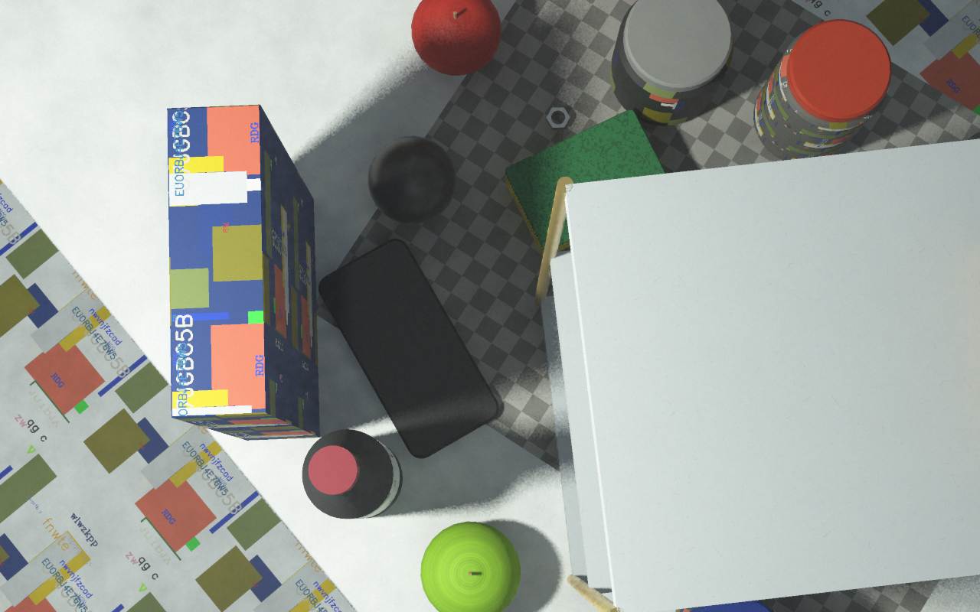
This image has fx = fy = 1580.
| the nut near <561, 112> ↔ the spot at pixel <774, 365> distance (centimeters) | 49 |
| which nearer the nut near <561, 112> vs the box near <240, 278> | box |
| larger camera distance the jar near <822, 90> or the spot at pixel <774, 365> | jar near <822, 90> |
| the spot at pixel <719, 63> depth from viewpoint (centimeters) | 113 |
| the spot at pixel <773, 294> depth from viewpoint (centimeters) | 78 |
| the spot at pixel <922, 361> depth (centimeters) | 78 |
